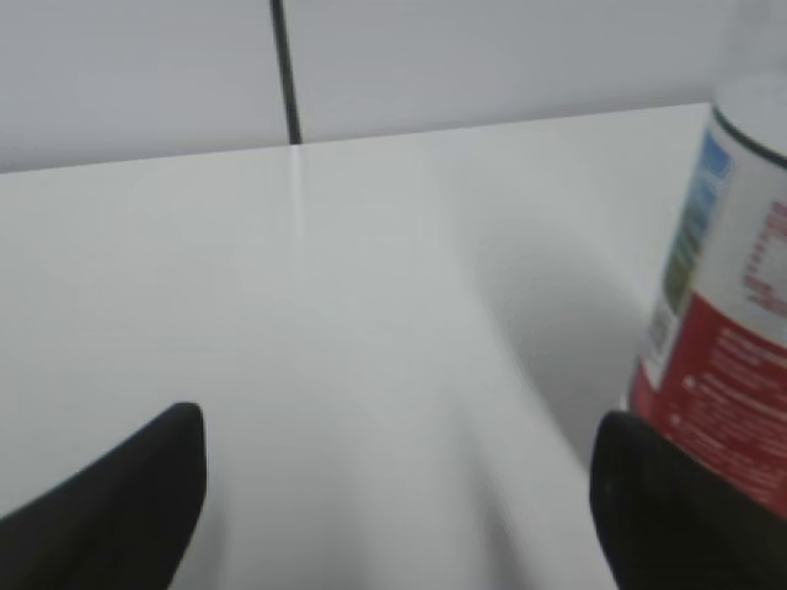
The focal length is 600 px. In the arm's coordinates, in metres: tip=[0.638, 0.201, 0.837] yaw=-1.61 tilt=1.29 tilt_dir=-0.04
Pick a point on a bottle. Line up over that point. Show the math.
Bottle: pixel (728, 320)
Where the gripper would land: below the picture
Error right in the picture ≈ 0.066 m
Error up in the picture ≈ 0.021 m
Picture right, in the arm's axes = (cos(yaw), sin(yaw)) = (cos(-1.61), sin(-1.61)) = (-0.039, -0.999)
Picture up, in the arm's axes = (-sin(yaw), cos(yaw)) = (0.999, -0.039)
Move = error right * picture right + error up * picture up = 0.066 * (-0.039, -0.999) + 0.021 * (0.999, -0.039) = (0.018, -0.067) m
Goal = tip + move = (0.638, 0.201) + (0.018, -0.067) = (0.656, 0.134) m
Distance to move = sqrt(0.018^2 + (-0.067)^2) = 0.069 m
Already lined up (within 0.02 m)? 0.069 >= 0.02, so no
